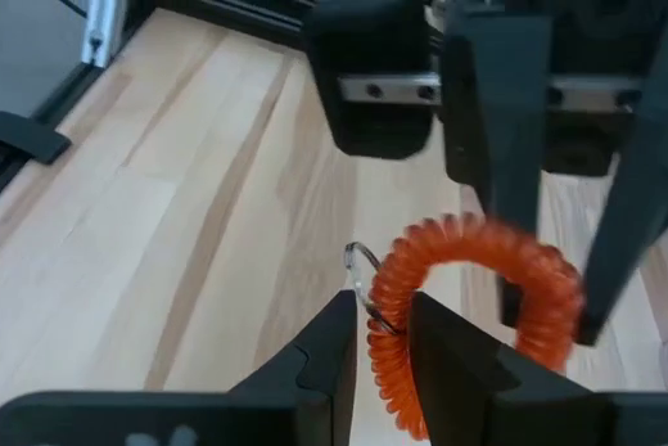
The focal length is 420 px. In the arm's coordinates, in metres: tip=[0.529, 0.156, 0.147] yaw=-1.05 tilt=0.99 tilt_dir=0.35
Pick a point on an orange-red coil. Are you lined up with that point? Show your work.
Orange-red coil: at (487, 243)
Where the gripper would land if it went straight down: (382, 305)
Offset right in the image ≈ 0.014 m
Offset up in the image ≈ 0.002 m
Image right, in the arm's axes = (cos(yaw), sin(yaw)) = (cos(-1.05), sin(-1.05)) = (0.498, -0.867)
Image up, in the arm's axes = (-sin(yaw), cos(yaw)) = (0.867, 0.498)
Move = offset right * image right + offset up * image up = 0.014 * (0.498, -0.867) + 0.002 * (0.867, 0.498) = (0.009, -0.011) m
New position = tip + move = (0.529, 0.156) + (0.009, -0.011) = (0.538, 0.145) m
Length of the move = sqrt(0.009^2 + (-0.011)^2) = 0.014 m
Lined up (within 0.02 m)? 0.014 < 0.02, so yes
